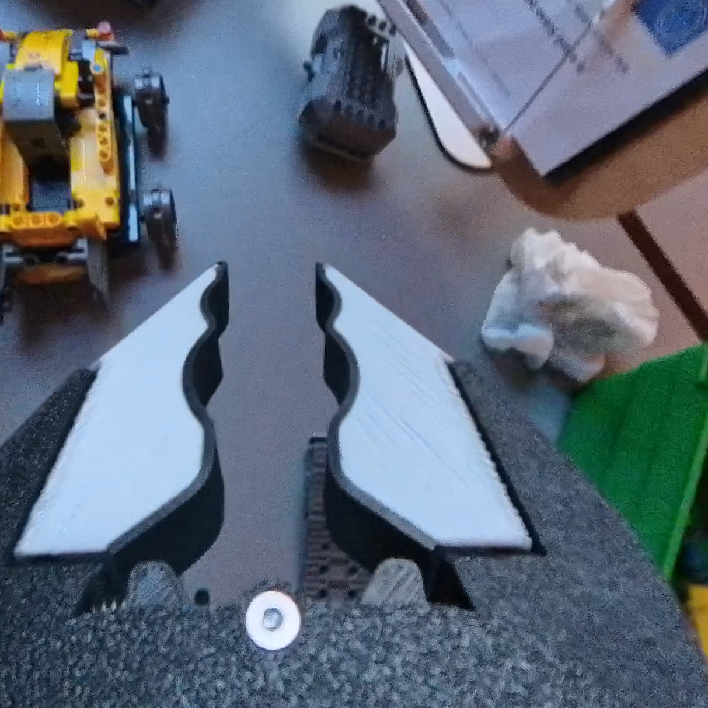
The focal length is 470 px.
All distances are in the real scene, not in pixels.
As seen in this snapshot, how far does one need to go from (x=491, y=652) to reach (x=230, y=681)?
0.03 m

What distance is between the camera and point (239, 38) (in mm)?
317

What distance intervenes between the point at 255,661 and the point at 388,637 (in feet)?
0.05

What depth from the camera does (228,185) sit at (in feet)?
0.96

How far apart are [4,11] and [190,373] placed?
1.151ft

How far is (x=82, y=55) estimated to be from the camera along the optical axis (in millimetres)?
236

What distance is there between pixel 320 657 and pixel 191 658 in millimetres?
13

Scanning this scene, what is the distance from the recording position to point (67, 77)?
22.3 centimetres

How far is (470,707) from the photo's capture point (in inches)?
1.99

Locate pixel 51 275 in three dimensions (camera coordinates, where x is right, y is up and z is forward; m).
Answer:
(-0.160, 0.042, 0.221)

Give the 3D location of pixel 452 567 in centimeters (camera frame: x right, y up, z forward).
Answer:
(1.2, -2.7, 6.7)

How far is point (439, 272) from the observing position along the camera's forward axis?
13.08 inches

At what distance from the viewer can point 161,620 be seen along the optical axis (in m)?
0.05

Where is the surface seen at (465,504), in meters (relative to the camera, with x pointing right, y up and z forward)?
(0.015, -0.021, 0.074)

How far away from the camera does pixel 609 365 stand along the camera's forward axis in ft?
1.19

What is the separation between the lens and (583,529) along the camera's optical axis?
74 millimetres
